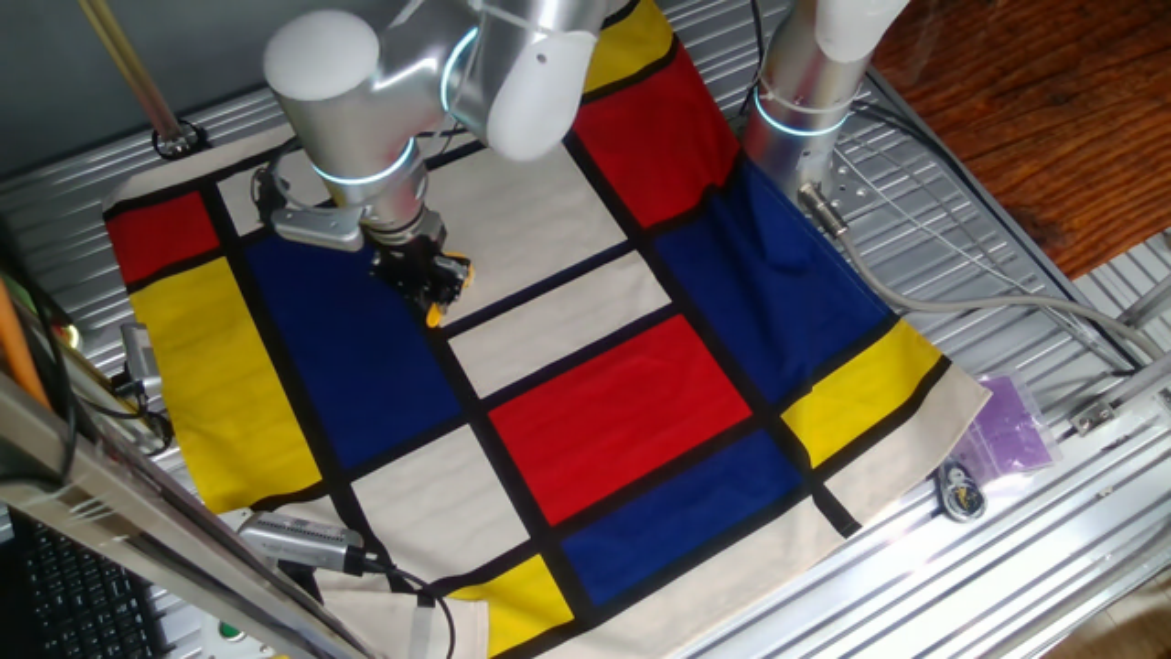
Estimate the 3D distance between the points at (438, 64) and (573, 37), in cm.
12.0
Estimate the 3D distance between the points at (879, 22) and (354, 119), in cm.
58.2
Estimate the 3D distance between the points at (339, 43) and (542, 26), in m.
0.159
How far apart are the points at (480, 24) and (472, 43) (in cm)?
2.2
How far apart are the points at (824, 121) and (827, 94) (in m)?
0.051
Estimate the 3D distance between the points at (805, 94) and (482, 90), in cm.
48.4
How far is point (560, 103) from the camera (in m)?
0.718
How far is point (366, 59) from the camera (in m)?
0.680
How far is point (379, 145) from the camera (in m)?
0.752
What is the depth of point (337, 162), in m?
0.755
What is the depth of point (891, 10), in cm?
91.5
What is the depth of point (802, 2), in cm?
93.5
